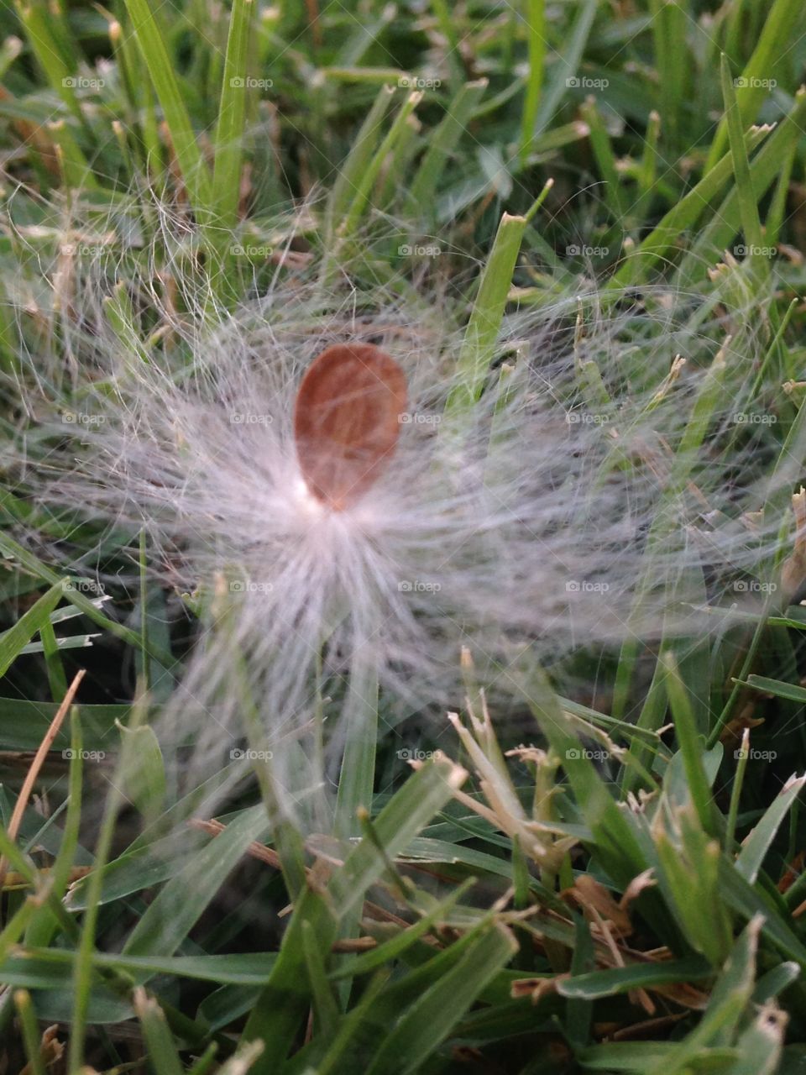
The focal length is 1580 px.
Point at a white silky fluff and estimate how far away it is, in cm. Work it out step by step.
Pixel: (431, 519)
Endpoints: (44, 503), (759, 482)
Span in pixels = sqrt((759 - 44)^2 + (503 - 482)^2) = 715 px
Real span ≈ 3.8 cm
Distance = focal length * real span / span in pixels = 1580 * 3.8 / 715 = 8.4 cm
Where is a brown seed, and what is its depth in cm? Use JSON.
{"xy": [348, 421], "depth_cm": 8.0}
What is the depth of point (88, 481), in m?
0.09
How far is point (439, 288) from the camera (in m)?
0.09
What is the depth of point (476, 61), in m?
0.11
